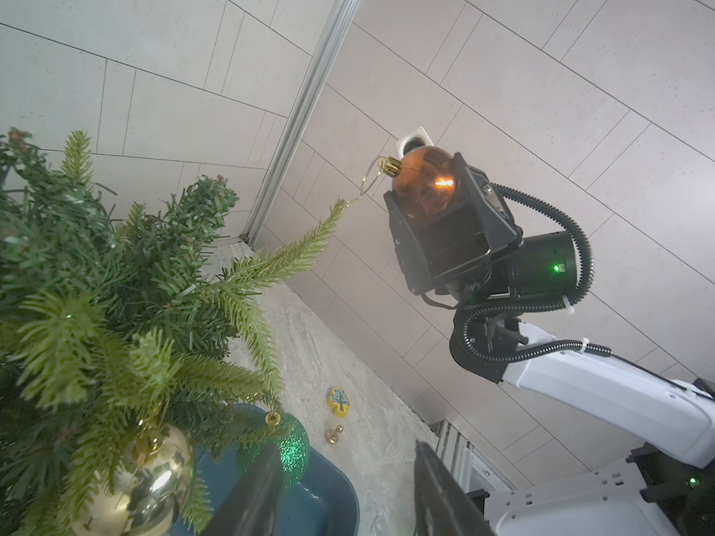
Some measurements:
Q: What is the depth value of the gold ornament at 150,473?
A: Maybe 13.9cm.
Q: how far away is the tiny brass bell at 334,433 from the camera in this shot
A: Depth: 53.8cm.
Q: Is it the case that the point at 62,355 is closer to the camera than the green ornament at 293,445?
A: yes
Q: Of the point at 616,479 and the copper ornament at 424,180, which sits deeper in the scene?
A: Looks like the point at 616,479.
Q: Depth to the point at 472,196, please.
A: That's 22.0cm.
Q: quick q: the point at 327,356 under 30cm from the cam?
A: no
